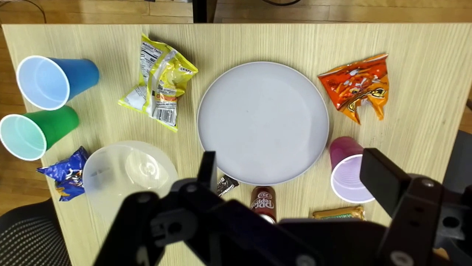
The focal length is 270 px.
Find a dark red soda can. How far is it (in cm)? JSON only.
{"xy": [263, 201], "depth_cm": 54.8}
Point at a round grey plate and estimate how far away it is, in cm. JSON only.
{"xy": [263, 122], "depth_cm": 55.2}
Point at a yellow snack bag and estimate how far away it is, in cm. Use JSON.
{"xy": [160, 83], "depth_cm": 51.2}
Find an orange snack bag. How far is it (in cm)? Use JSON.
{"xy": [359, 85], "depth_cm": 45.9}
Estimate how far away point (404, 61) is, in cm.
48.1
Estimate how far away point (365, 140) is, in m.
0.542
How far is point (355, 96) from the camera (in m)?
0.461
